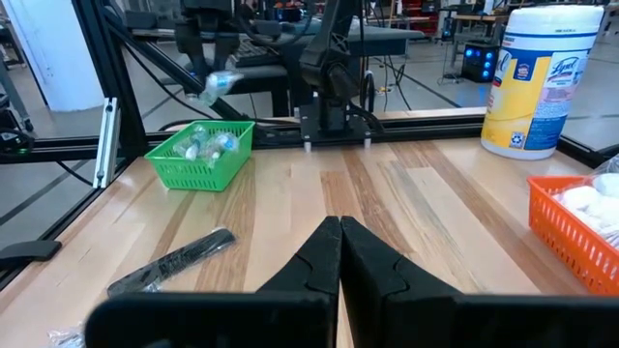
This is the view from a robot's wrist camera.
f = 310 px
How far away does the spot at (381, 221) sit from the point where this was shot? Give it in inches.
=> 14.6
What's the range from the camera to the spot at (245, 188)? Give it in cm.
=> 45.1
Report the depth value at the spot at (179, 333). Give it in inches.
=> 1.4
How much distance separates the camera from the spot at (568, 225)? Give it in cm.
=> 28.2
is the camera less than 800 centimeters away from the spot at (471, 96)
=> yes
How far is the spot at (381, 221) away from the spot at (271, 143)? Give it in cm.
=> 27.4
